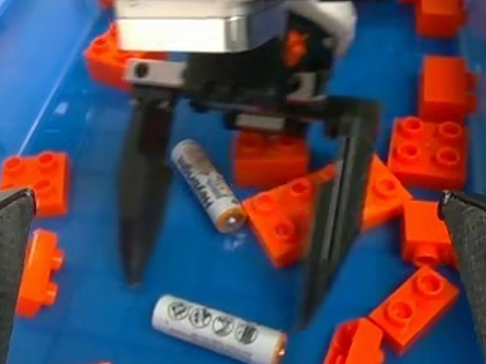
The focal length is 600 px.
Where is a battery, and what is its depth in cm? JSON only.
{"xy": [254, 343], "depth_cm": 19.2}
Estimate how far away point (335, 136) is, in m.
0.21
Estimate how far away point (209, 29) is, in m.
0.15
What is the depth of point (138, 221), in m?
0.23
